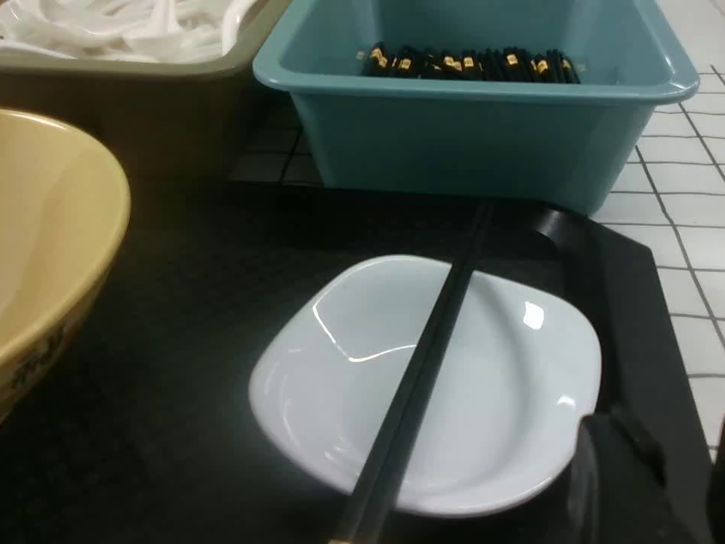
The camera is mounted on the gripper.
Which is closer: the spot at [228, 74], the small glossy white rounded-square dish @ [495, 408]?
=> the small glossy white rounded-square dish @ [495, 408]
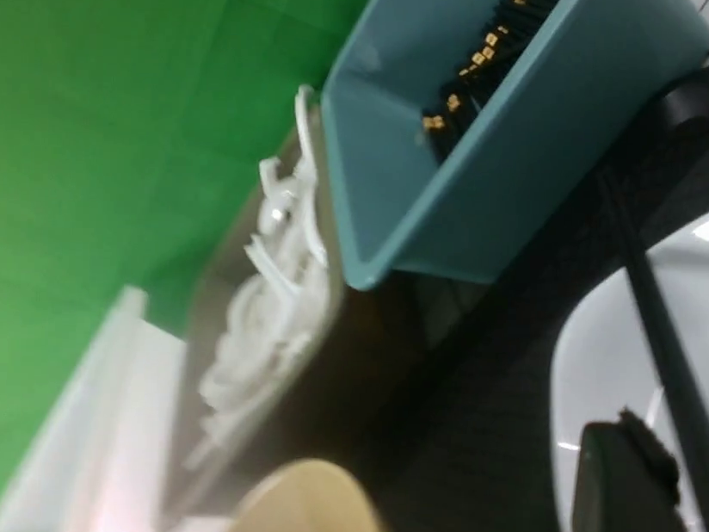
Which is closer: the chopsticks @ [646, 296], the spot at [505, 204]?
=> the chopsticks @ [646, 296]
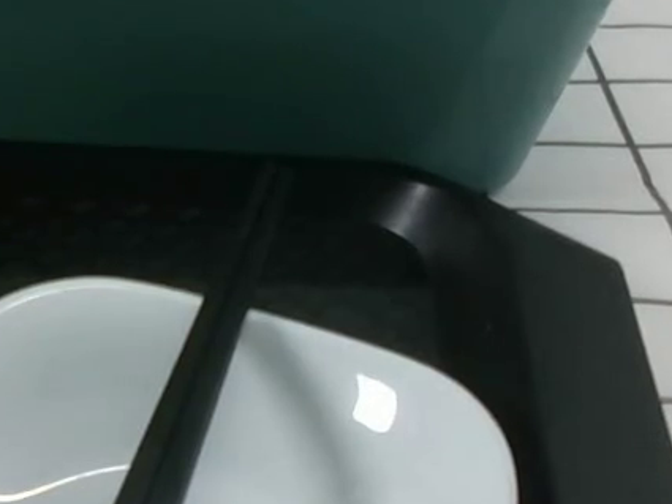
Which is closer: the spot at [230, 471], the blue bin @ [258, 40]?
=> the spot at [230, 471]
